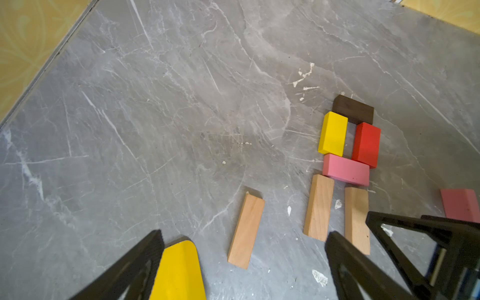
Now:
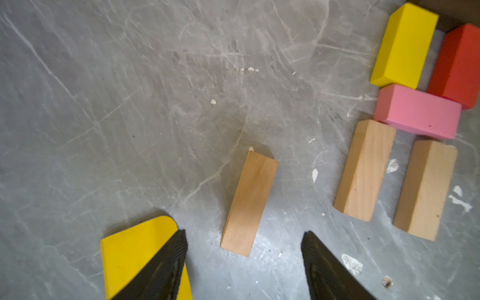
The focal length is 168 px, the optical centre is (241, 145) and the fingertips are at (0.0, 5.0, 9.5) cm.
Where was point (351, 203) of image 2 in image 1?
[312, 229]
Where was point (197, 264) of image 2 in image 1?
[209, 280]
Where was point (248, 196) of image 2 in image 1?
[246, 224]
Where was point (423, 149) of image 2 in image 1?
[348, 192]
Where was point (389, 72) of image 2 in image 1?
[326, 147]
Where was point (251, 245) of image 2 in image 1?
[249, 261]
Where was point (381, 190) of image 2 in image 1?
[332, 220]
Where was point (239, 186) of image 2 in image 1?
[240, 217]
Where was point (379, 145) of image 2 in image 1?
[325, 190]
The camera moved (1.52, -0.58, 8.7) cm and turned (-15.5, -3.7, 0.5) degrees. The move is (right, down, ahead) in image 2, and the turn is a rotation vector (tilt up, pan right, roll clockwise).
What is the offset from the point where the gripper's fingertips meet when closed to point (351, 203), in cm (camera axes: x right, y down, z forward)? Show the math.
In image 1: (312, 229)
Lens distortion: small
Corrected for the turn = (312, 229) rotated by (15.5, 3.7, -0.5) degrees = (319, 179)
Disparity in x = 319 - 351 = -32 px
Pixels from centre = 319 - 241 = 78 px
Depth = (focal length * move right - pixels from centre * move ahead) / disparity = (168 * 1.52 - 78 * 8.7) / (-32) = (255.36 - 678.6) / (-32) = -423.24 / (-32) = 13.2 cm
Right of the camera ~ 8.7 cm
Down from the camera ~ 4.3 cm
Offset = (right, down, depth) - fingertips = (8.7, 4.3, 13.2) - (0.0, 5.0, 9.5) = (8.7, -0.7, 3.7) cm
Would closing now pinch that exact spot? no
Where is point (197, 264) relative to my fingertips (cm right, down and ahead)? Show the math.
In image 1: (209, 280)
Lens distortion: small
Corrected for the turn = (209, 280) rotated by (15.5, 3.7, -0.5) degrees = (225, 217)
Disparity in y = 217 - 264 = -47 px
Pixels from centre = 217 - 145 = 72 px
Depth = (focal length * move down - pixels from centre * move ahead) / disparity = (168 * (-0.58) - 72 * 8.7) / (-47) = (-97.44 - 626.4) / (-47) = -723.84 / (-47) = 15.4 cm
Right of the camera ~ -4.1 cm
Down from the camera ~ 10.3 cm
Offset = (right, down, depth) - fingertips = (-4.1, 10.3, 15.4) - (0.0, 5.0, 9.5) = (-4.1, 5.3, 5.9) cm
Would closing now pinch that exact spot? no
